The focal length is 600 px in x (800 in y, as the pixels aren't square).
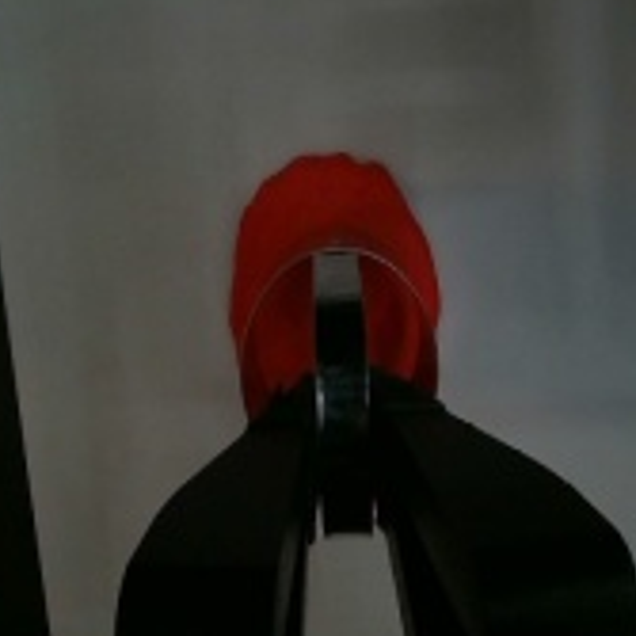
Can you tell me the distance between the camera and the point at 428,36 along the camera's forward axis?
0.206 m

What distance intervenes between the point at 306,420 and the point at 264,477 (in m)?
0.023

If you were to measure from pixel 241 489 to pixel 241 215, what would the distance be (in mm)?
140

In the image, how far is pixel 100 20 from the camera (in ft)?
0.695

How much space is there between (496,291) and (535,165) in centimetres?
3.6

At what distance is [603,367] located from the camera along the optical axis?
221 millimetres

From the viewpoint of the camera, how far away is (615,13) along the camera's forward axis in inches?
7.90

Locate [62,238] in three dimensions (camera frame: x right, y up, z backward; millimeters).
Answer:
(-98, 23, -227)

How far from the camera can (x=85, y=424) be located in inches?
9.42

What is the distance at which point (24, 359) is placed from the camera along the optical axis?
23.6 centimetres

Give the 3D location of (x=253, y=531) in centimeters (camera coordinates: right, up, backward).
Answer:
(-0.9, -2.1, -8.0)

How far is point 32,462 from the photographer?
24.4 centimetres

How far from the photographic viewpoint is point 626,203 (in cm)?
21.1

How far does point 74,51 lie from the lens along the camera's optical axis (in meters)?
0.214

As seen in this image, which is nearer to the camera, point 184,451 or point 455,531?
point 455,531

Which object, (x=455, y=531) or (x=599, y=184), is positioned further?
(x=599, y=184)

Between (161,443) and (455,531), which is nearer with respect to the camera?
(455,531)

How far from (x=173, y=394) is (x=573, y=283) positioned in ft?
0.505

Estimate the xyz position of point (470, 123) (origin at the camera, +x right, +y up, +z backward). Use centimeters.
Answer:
(5.3, 5.1, -21.0)

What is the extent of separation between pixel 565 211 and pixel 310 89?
0.096 metres

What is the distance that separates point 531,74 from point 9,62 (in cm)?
18.7
